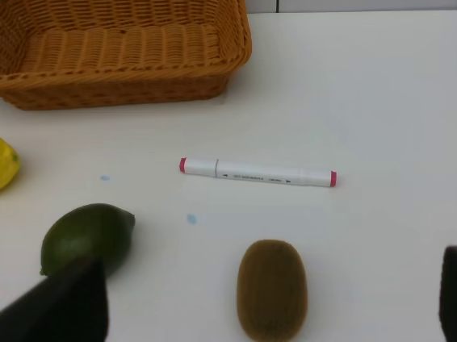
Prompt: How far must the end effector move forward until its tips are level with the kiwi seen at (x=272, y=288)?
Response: 19.3cm

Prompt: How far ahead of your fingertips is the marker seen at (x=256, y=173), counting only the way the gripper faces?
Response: 33.3cm

